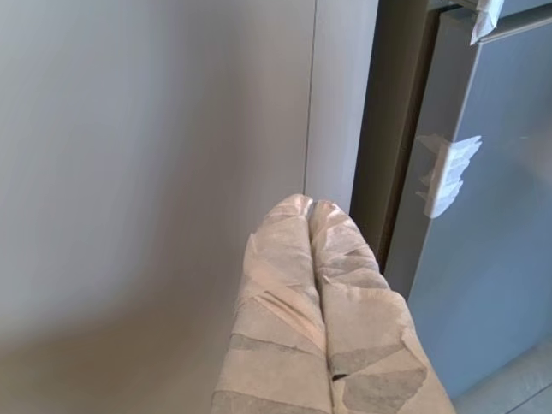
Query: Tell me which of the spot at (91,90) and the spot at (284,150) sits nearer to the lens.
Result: Of the spot at (91,90) and the spot at (284,150), the lower depth value goes to the spot at (91,90).
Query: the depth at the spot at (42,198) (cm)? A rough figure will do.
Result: From the lens, the spot at (42,198) is about 42 centimeters away.
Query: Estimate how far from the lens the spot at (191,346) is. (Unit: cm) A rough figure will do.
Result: From where the picture was taken, the spot at (191,346) is about 64 centimeters away.
